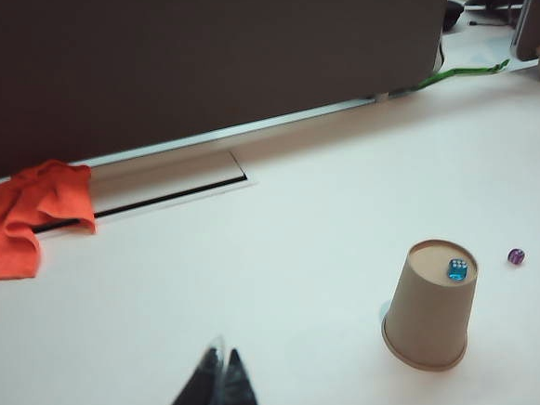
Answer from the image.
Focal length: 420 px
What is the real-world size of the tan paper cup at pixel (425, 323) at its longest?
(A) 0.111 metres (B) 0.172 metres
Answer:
A
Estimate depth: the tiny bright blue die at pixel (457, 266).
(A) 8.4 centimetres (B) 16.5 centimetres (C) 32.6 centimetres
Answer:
C
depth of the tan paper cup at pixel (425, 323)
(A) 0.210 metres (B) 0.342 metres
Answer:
B
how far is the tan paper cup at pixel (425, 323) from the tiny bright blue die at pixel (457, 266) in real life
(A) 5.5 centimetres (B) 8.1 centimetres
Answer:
A
